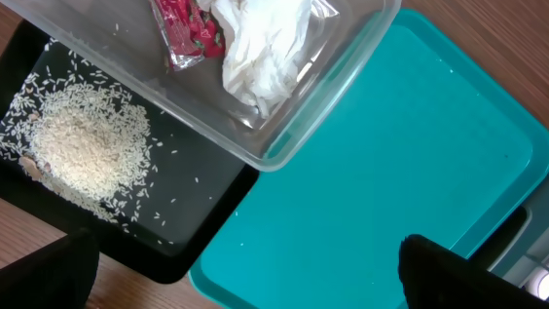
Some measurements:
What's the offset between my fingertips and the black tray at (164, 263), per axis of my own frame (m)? left 0.106 meters, down 0.240 meters, forward 0.206 meters
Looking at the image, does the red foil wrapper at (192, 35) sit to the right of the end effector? no
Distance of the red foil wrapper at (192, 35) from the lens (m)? 0.311 meters
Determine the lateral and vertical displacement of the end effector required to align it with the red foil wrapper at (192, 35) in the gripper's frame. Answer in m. left 0.057 meters, up 0.023 meters
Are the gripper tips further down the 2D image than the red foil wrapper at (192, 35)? yes
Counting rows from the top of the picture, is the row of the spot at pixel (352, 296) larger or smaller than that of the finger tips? larger
